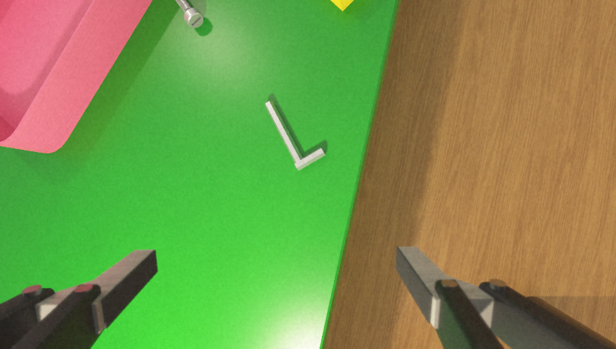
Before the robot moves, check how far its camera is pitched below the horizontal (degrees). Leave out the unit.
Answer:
74
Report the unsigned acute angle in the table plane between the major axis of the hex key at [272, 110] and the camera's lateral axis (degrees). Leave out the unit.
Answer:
62
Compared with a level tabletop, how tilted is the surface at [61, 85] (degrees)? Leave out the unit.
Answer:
90
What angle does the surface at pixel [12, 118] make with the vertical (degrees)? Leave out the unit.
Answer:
90
